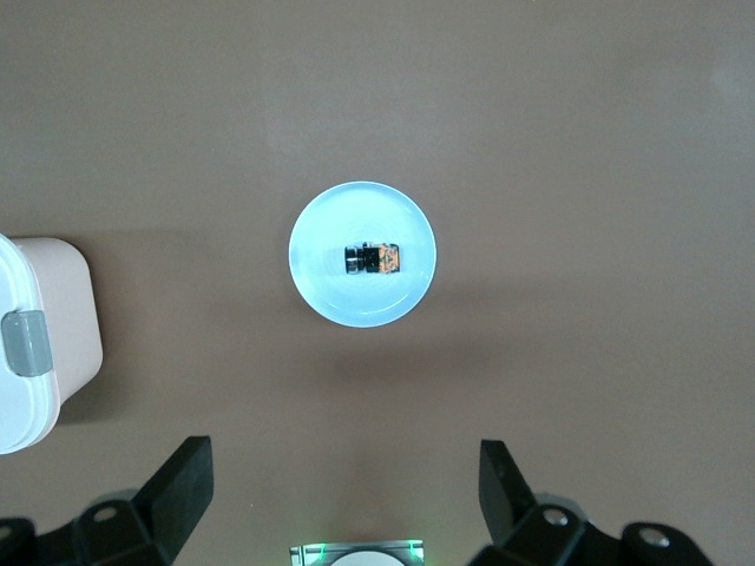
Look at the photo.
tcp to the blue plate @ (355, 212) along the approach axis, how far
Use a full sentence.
The blue plate @ (355, 212) lies ahead of the gripper tips, along the gripper axis, by 0.431 m.
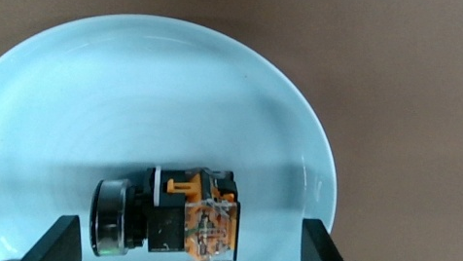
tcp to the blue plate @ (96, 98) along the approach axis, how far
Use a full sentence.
The blue plate @ (96, 98) lies ahead of the gripper tips, along the gripper axis, by 0.022 m.
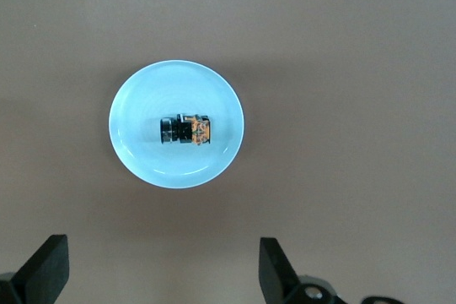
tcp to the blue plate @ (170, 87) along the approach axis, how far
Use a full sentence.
The blue plate @ (170, 87) lies ahead of the gripper tips, along the gripper axis, by 0.294 m.
